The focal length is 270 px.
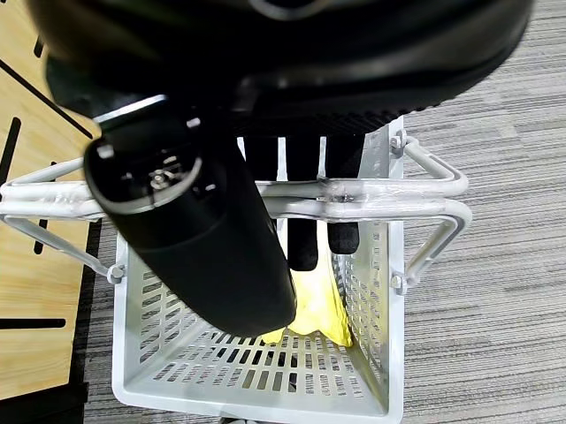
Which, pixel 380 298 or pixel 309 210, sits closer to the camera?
pixel 309 210

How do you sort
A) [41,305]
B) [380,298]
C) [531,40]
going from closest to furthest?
[380,298] → [41,305] → [531,40]

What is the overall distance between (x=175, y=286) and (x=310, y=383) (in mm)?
269

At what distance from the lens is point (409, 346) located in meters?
0.539

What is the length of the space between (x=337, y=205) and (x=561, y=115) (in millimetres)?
962

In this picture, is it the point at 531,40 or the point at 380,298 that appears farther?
the point at 531,40

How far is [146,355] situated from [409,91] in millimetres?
336

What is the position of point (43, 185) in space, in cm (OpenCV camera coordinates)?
(-12.5, -1.9, 14.0)

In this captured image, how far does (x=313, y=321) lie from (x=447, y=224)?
0.292 m

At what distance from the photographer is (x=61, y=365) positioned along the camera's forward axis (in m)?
0.505

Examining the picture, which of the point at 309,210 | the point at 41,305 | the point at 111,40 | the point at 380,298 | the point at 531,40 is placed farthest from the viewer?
the point at 531,40

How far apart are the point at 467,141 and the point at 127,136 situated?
32.74 inches

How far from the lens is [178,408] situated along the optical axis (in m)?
0.259

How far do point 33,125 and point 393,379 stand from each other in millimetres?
731

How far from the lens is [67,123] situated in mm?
606

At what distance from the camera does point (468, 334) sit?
21.11 inches

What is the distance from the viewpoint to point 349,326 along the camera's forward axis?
0.362 meters

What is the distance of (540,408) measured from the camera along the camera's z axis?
1.583ft

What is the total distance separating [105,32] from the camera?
0.040m

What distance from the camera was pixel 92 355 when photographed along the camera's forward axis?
588 mm

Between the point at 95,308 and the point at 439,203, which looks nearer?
the point at 439,203

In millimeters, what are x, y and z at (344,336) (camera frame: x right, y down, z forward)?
(85, 157, 362)

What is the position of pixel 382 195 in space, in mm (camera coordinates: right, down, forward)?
(37, -9, 97)
